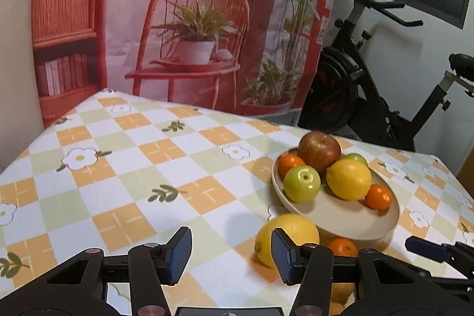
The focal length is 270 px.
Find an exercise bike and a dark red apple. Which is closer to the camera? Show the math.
Exercise bike: at (333, 105), depth ≈ 136.1 cm
Dark red apple: at (319, 150), depth ≈ 36.2 cm
Compare the depths: 36.2 < 136.1
Closer: dark red apple
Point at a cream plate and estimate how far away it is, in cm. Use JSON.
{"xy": [349, 219], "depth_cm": 32.8}
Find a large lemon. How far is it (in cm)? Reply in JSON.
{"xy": [349, 179], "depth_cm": 33.1}
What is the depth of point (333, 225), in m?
0.32
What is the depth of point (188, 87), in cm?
92.5
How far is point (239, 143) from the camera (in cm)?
44.8
